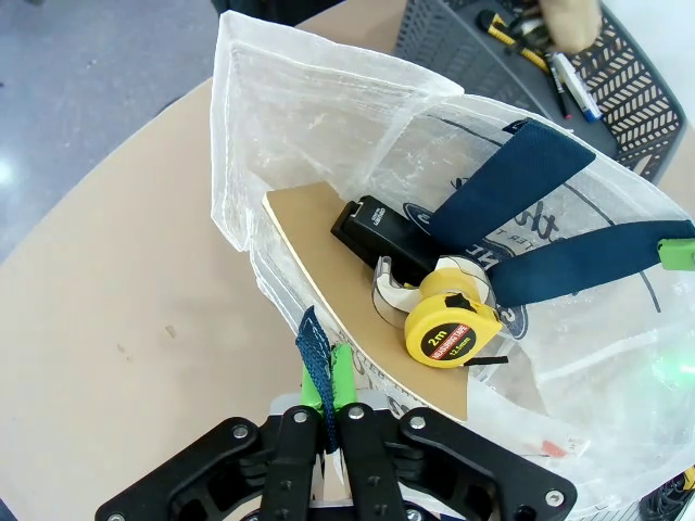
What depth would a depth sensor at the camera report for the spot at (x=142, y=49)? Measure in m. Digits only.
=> 1.246
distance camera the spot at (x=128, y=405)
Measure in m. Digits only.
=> 0.329
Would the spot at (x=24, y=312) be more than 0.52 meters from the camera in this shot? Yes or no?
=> No.
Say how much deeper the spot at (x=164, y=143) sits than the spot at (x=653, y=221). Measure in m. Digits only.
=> 0.198
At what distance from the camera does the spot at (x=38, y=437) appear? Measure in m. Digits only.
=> 0.309
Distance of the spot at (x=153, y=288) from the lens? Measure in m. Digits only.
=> 0.343
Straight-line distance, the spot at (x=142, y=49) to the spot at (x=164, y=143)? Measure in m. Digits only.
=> 1.313
